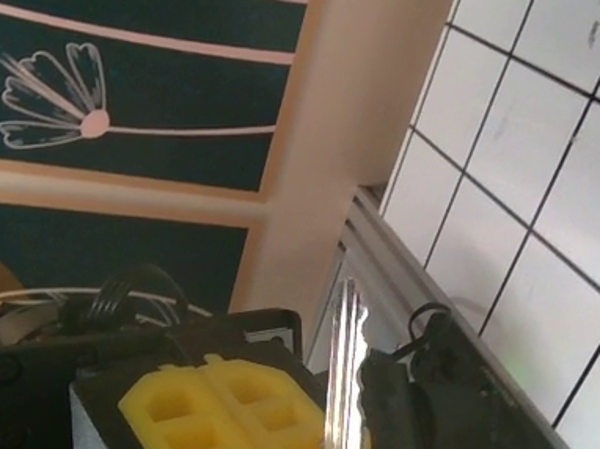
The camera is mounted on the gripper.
What's the camera's distance to the point at (33, 102)?
I'd say 0.565 m.
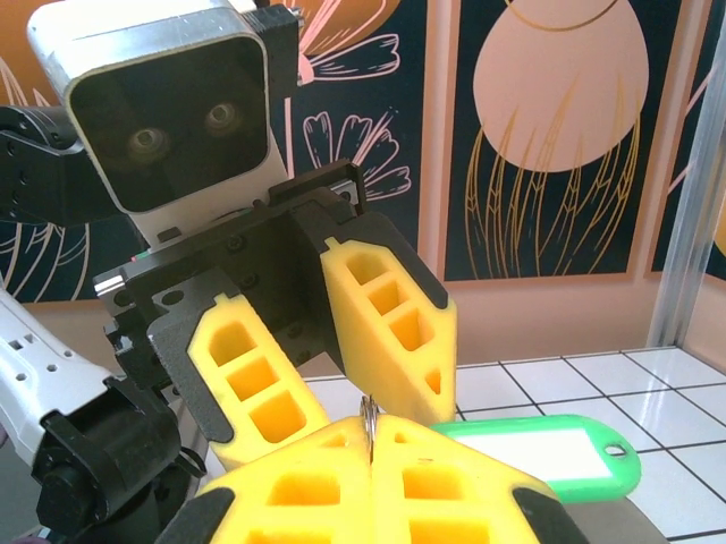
What's the camera's distance to the point at (315, 160)?
I'd say 0.594 m.
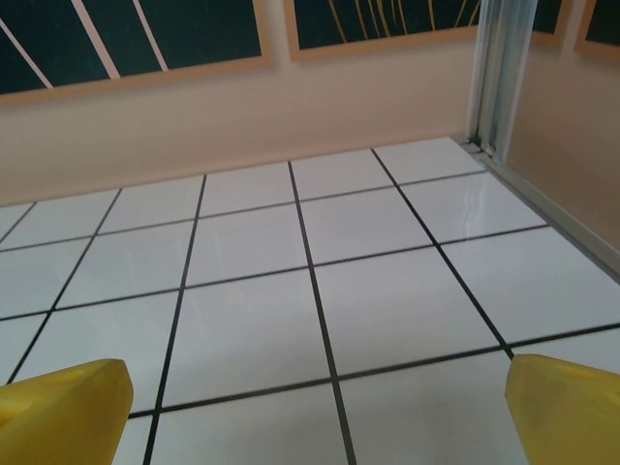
What's the camera's distance to the point at (423, 244)?
I'd say 0.300 m.
